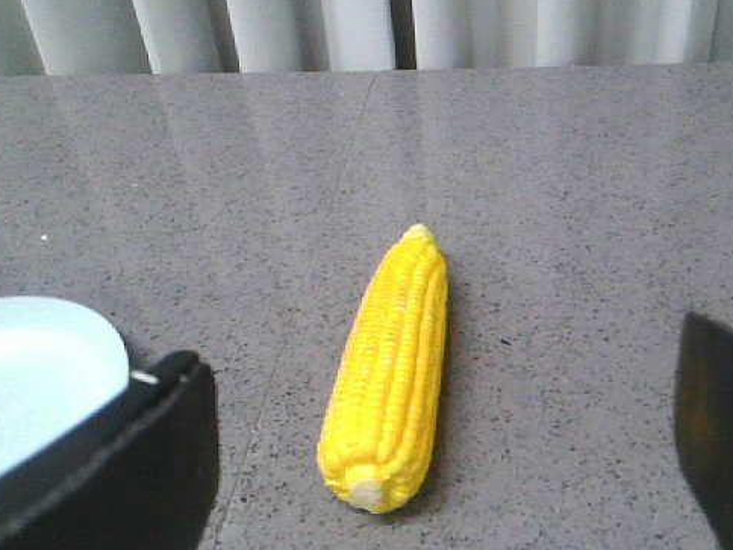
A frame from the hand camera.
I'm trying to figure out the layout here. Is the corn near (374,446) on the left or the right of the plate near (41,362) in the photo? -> right
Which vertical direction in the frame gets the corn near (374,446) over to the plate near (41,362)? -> up
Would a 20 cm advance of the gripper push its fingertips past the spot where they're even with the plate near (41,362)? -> no
